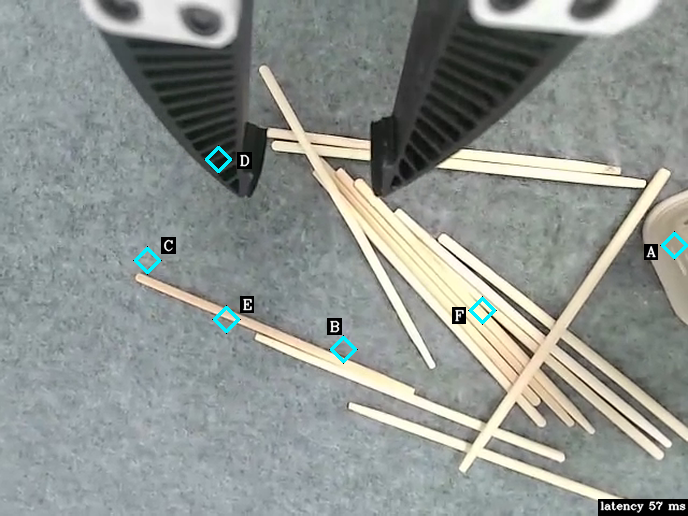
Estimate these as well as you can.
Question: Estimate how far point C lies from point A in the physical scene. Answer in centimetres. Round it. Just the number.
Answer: 31

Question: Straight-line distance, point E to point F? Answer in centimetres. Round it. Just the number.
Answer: 16

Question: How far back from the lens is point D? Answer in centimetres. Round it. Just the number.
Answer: 12

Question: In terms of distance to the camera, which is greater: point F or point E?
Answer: point E

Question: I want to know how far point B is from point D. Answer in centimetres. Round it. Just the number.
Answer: 21

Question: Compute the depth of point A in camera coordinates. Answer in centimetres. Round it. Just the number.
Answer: 24

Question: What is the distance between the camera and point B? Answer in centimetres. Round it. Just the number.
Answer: 31

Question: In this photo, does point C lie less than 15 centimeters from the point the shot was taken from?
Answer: no

